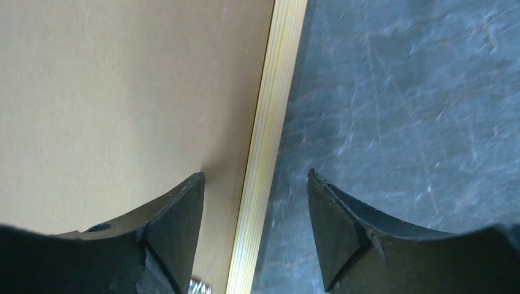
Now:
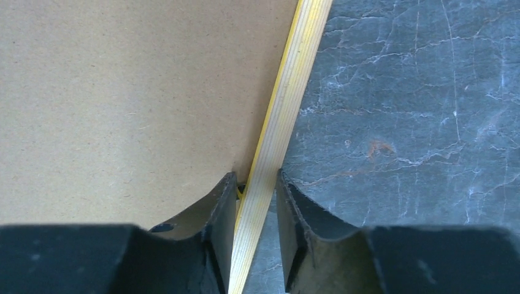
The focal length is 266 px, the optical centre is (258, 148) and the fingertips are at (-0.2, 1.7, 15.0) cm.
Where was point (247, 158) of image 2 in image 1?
[228, 249]
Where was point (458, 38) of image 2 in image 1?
[421, 122]
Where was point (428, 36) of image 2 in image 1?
[390, 124]
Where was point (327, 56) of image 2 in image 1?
[292, 153]
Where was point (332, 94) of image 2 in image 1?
[301, 185]
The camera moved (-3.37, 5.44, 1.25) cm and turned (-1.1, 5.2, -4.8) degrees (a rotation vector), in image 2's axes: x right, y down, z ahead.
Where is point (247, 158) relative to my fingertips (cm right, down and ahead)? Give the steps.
In image 1: (228, 249)
Lens distortion: small
Corrected for the turn = (228, 249) rotated by (1.1, -5.2, 4.8) degrees = (195, 241)
Parallax in y = 241 - 158 = 83 px
Pixels from centre = 241 - 148 = 93 px
Depth = (focal length * move down - pixels from centre * move ahead) / parallax = (266 * 5.44 - 93 * 1.25) / 83 = (1447.04 - 116.25) / 83 = 1330.79 / 83 = 16.0 cm
Right of the camera = (x - centre x) * depth / focal length = (247 - 258) * 16.0 / 266 = -0.7 cm
Down from the camera = (y - centre y) * depth / focal length = (158 - 148) * 16.0 / 266 = 0.6 cm
From the fingertips = (right, down, depth) - fingertips = (-0.7, 0.6, 16.0) - (-0.2, 1.7, 15.0) = (-0.5, -1.1, 1.0) cm
Between the fingers? maybe
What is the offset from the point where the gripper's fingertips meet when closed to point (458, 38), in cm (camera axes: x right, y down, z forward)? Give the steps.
In image 1: (421, 122)
Lens distortion: small
Corrected for the turn = (421, 122) rotated by (1.1, -5.2, 4.8) degrees = (391, 130)
Parallax in y = 130 - 38 = 92 px
Pixels from centre = 130 - 148 = -18 px
Depth = (focal length * move down - pixels from centre * move ahead) / parallax = (266 * 5.44 - (-18) * 1.25) / 92 = (1447.04 - (-22.5)) / 92 = 1469.54 / 92 = 16.0 cm
Right of the camera: about 12.2 cm
Down from the camera: about -6.7 cm
From the fingertips = (right, down, depth) - fingertips = (12.2, -6.7, 16.0) - (-0.2, 1.7, 15.0) = (12.4, -8.4, 1.0) cm
Between the fingers? no
